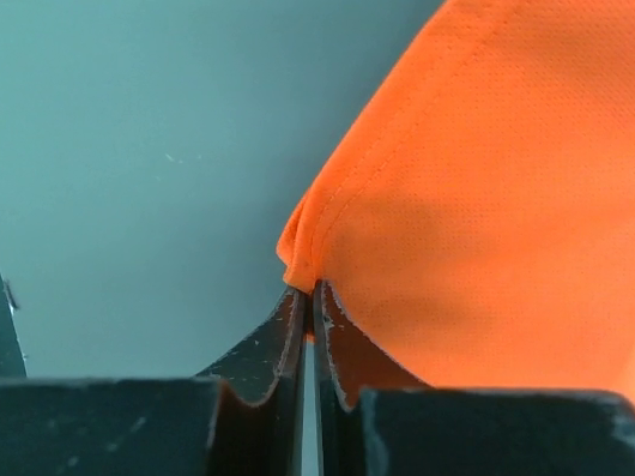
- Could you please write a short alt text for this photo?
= A dark two-fingered gripper pinches the edge of a bright orange cloth on a plain teal-grey surface.
- Can you tell how far the orange shirt at <514, 178> is from the camera, in m? Round it.
= 0.13
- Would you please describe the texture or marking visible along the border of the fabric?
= A stitched hem on finely woven fabric
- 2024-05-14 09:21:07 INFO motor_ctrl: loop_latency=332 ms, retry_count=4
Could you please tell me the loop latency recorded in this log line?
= 332 ms
- Measure how far the spot at pixel <373, 19> and the spot at pixel <36, 88> are from each other. Give it in m. Round it.
= 0.09
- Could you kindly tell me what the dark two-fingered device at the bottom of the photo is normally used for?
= It is normally used for grasping and holding objects.
